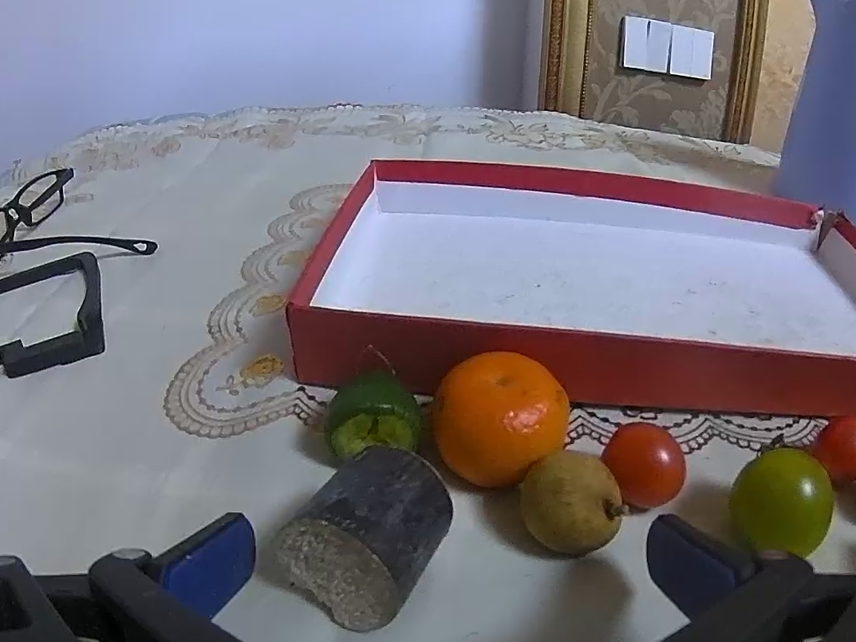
If the photo were rotated 180 degrees, which side would the green tomato at pixel (780, 498) end up on, left or right? left
If the green tomato at pixel (780, 498) were spun around to face directly toward the kiwi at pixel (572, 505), which side of the picture would it be facing, right or left? left
Where should a robot be, left or right of the kiwi, to push it away from the side edge of the picture it's nearest? right
